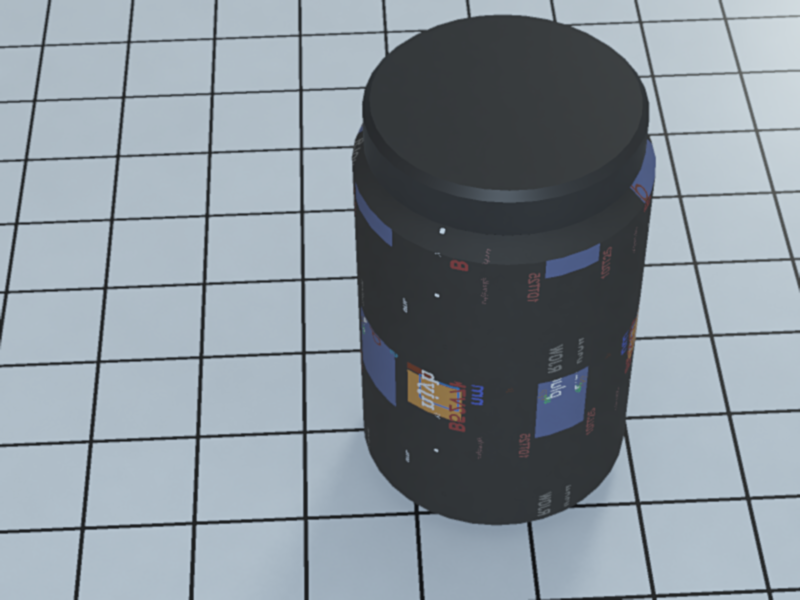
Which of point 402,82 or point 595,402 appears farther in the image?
point 595,402

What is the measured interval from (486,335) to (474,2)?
0.889ft

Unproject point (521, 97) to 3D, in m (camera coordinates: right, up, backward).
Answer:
(0.031, 0.051, -0.451)

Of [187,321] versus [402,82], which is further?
[187,321]

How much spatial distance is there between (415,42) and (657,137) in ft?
0.641

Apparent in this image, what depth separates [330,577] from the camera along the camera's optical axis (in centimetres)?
51.1

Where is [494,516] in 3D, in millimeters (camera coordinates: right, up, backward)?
(27, -62, -513)

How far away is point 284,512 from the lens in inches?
20.76

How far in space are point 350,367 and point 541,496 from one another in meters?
0.088

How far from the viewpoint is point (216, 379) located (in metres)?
0.564

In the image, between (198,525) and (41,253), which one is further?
(41,253)

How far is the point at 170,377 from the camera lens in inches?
22.23

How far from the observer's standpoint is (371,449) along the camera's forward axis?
530 mm

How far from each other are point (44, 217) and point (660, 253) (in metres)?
0.212

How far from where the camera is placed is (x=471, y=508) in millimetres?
511

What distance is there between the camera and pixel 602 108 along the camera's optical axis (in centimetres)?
44.8

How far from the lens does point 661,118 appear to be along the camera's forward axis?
64.8 cm

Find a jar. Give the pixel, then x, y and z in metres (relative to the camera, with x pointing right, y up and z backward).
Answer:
[500,263], at (0.025, 0.009, -0.438)
